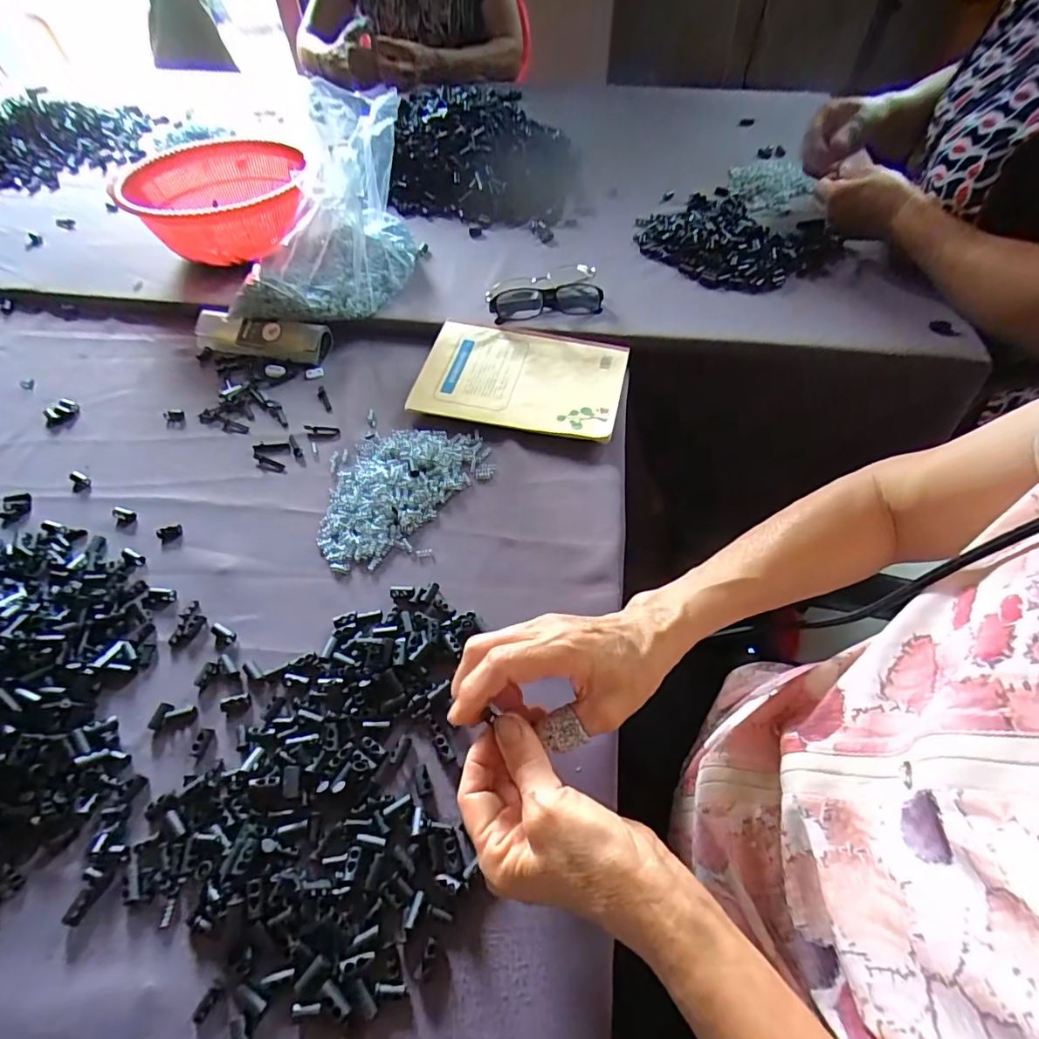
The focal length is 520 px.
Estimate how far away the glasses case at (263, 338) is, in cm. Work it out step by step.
Opposite edges: (194, 329), (331, 346)
Actual span ≈ 15.7 cm
Span in the image = √((331 − 194)² + (346 − 329)²) = 138 px
Depth = focal length × actual span ÷ span in the image = 520 × 15.7 ÷ 138 = 59.2 cm
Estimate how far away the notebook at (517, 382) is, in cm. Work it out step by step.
Opposite edges: (422, 365), (621, 398)
Actual span ≈ 20.8 cm
Span in the image = √((621 − 422)² + (398 − 365)²) = 202 px
Depth = focal length × actual span ÷ span in the image = 520 × 20.8 ÷ 202 = 53.5 cm
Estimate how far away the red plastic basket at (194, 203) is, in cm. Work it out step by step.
Opposite edges: (108, 192), (303, 192)
Actual span ≈ 25.3 cm
Span in the image = 303 − 108 = 195 px
Depth = focal length × actual span ÷ span in the image = 520 × 25.3 ÷ 195 = 67.5 cm
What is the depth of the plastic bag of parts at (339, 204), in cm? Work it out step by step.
Opposite edges: (384, 90), (311, 322)
Actual span ≈ 26.6 cm
Span in the image = √((384 − 311)² + (322 − 90)²) = 243 px
Depth = focal length × actual span ÷ span in the image = 520 × 26.6 ÷ 243 = 56.9 cm
